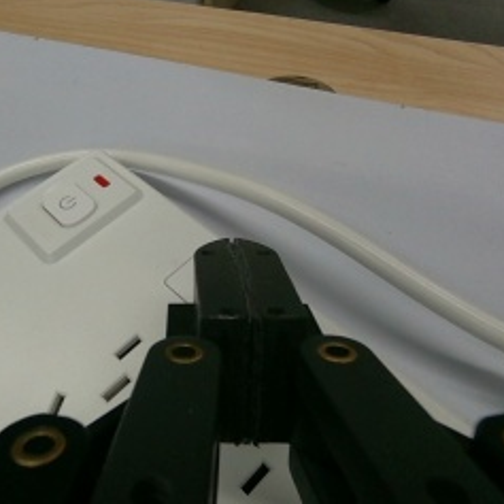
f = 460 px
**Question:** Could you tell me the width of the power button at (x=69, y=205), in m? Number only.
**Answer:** 0.013

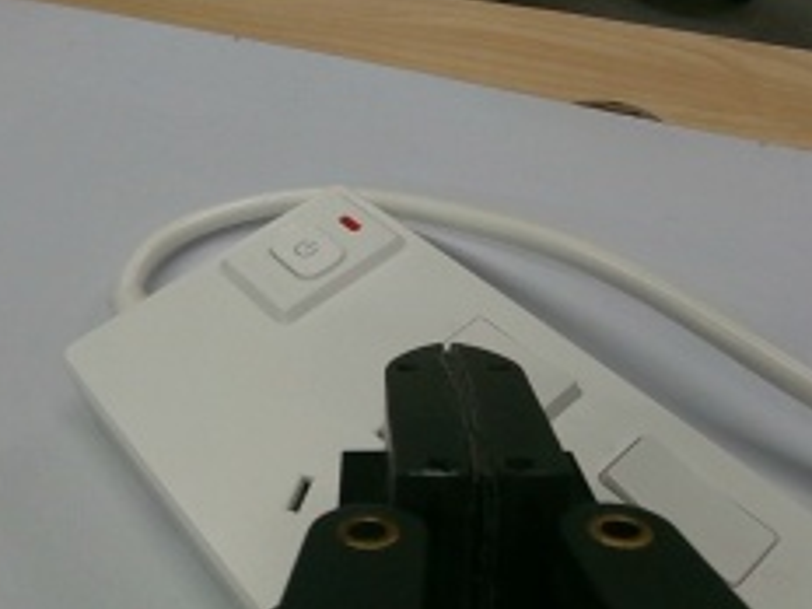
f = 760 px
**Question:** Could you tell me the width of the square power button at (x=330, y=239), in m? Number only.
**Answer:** 0.039

